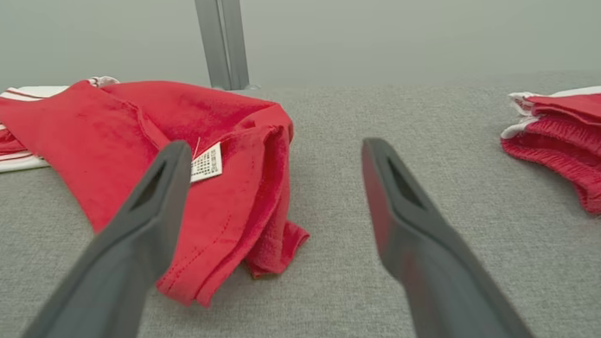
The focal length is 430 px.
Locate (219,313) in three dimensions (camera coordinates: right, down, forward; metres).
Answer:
(-0.045, 0.078, 0.238)

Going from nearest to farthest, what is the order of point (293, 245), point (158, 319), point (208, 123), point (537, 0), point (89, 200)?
point (158, 319)
point (293, 245)
point (89, 200)
point (208, 123)
point (537, 0)

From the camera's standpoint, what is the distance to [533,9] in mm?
701

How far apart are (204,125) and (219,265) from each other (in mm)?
142

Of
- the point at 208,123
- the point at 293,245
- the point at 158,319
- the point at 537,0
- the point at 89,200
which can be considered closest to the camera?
the point at 158,319

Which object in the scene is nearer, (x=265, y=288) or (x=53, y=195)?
(x=265, y=288)

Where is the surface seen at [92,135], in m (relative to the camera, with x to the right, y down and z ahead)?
(-0.166, -0.026, 0.325)

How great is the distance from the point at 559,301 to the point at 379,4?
56.7 cm

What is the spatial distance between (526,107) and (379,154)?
0.923 ft

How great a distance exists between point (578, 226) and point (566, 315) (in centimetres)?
7.0

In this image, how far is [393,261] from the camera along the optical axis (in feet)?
0.302

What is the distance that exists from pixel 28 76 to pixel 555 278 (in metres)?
0.886

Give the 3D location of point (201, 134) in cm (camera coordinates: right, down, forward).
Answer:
(-7.8, -2.7, 32.8)

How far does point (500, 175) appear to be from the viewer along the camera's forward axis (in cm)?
32.3

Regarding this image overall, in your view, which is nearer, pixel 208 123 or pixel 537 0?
pixel 208 123

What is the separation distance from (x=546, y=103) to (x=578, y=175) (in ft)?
0.185

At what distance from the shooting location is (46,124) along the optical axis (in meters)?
0.332

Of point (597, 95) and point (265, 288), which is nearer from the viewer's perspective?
point (265, 288)

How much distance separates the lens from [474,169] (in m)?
0.328

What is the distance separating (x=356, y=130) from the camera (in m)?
0.381

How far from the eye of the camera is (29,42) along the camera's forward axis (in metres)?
0.735

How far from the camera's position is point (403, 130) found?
375 millimetres

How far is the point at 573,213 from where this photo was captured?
28.8 cm
